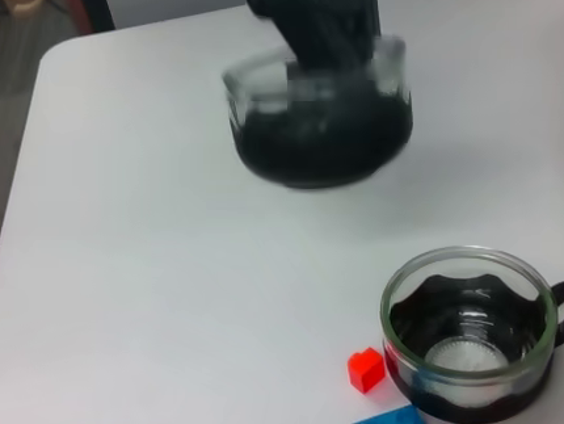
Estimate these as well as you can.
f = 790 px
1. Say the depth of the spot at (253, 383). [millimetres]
399
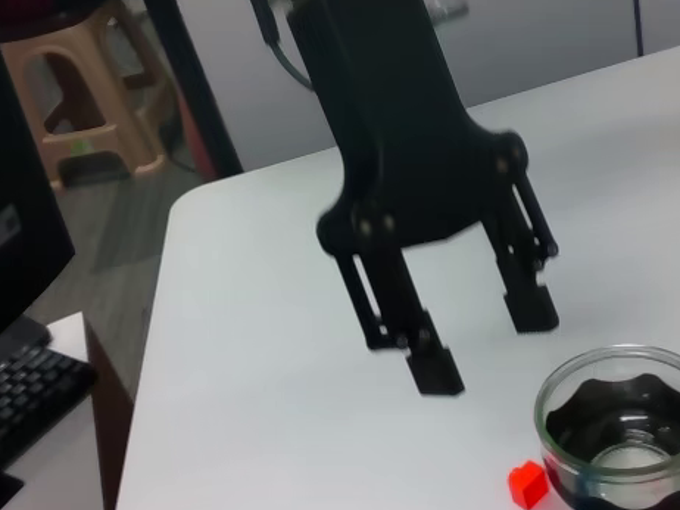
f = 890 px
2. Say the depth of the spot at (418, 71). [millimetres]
326
